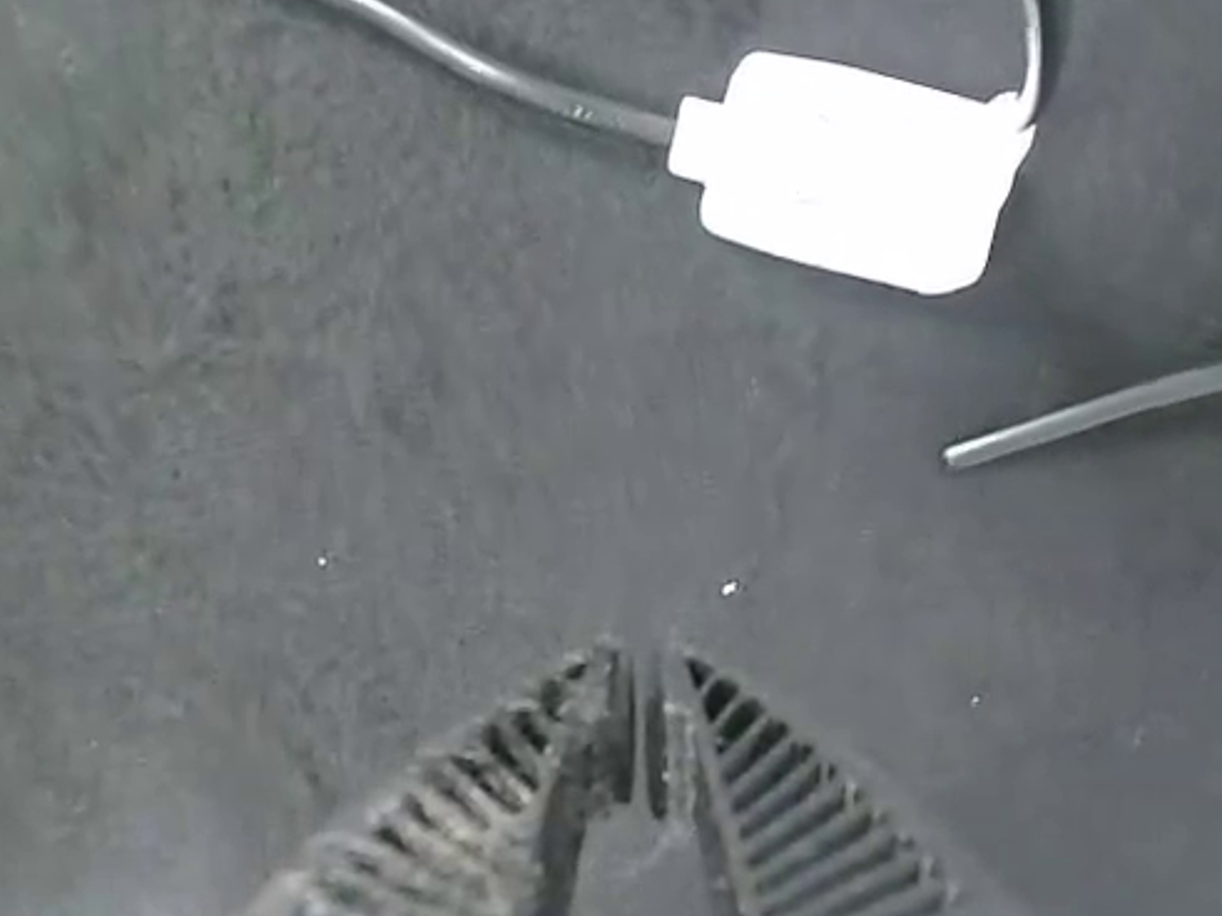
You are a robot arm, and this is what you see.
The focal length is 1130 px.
### Check whether the width of the white plug at (844,170) is under 5 cm.
Yep

### Work out how long the white plug at (844,170) is. Round it. Use a full sentence.
In real life, the white plug at (844,170) is about 6 cm long.

